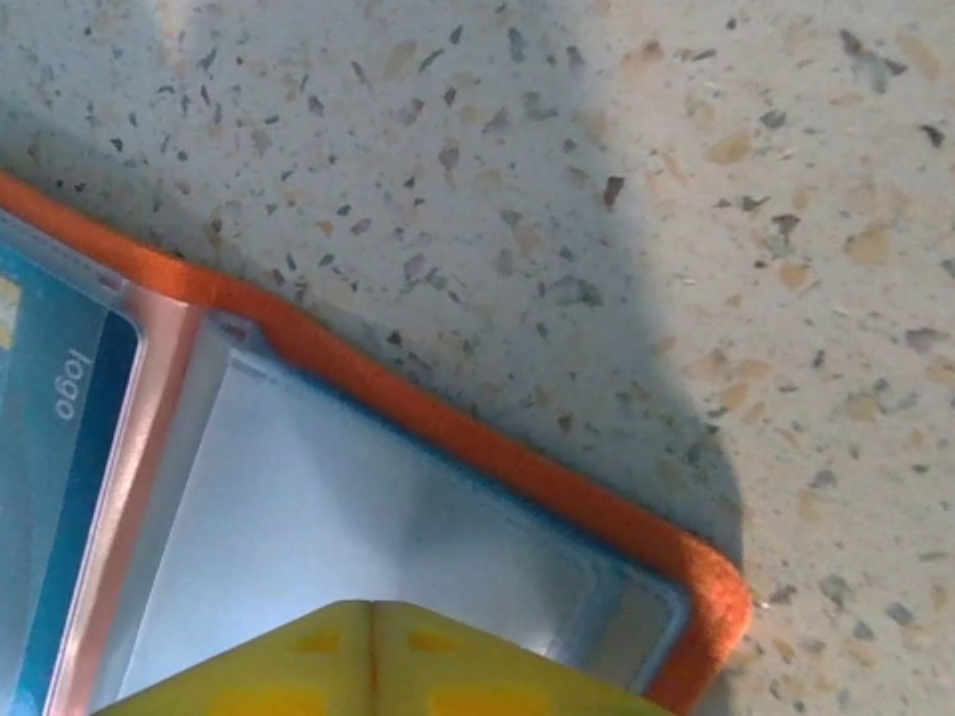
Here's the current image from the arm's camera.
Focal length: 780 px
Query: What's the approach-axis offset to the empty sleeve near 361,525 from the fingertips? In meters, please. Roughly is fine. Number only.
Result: 0.01
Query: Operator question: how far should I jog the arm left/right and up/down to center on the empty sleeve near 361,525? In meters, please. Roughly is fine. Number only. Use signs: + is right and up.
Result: (+0.00, +0.01)
